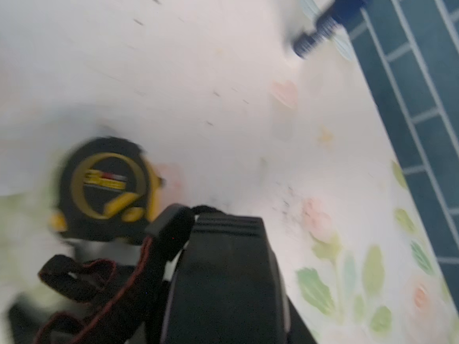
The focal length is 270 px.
- the tape measure width, estimated: 6 cm.
